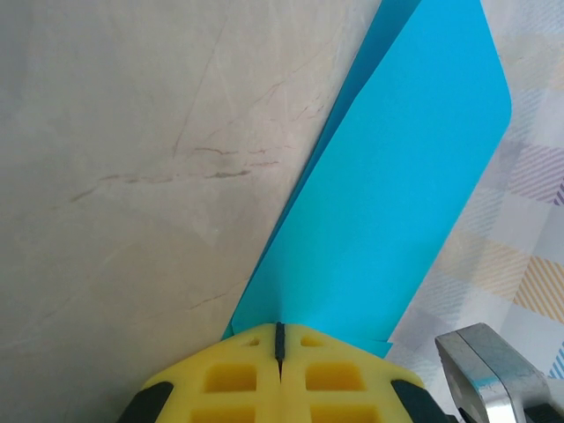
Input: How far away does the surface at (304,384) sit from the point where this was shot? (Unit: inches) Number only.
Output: 2.4
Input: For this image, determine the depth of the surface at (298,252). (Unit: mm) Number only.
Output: 88
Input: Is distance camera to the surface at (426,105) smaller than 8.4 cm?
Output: no
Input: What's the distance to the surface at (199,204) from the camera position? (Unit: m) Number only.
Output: 0.064
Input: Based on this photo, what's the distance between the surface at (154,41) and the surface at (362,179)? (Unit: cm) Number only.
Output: 6.5
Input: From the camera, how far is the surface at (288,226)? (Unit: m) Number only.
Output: 0.083
